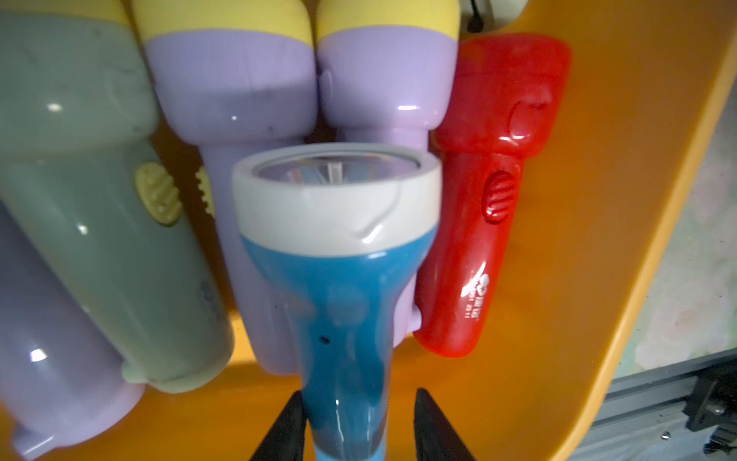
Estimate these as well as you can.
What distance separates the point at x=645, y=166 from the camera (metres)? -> About 0.077 m.
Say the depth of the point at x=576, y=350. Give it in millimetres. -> Around 98 mm.
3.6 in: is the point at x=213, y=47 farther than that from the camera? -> no
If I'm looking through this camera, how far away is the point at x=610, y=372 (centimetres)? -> The point at x=610, y=372 sits about 9.4 cm away.
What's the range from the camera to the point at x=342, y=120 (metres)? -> I'd say 0.080 m.
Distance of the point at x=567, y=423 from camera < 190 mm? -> yes
